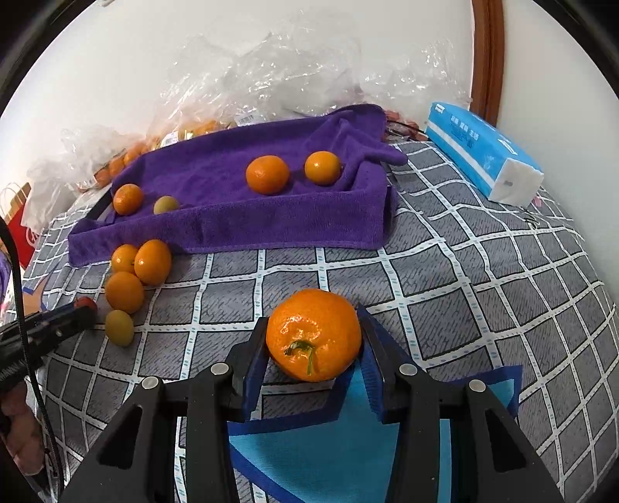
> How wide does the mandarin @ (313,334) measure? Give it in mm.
40 mm
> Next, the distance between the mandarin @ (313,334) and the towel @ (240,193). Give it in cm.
17.7 cm
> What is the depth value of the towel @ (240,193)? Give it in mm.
218 mm
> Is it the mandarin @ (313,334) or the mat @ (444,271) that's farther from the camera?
the mat
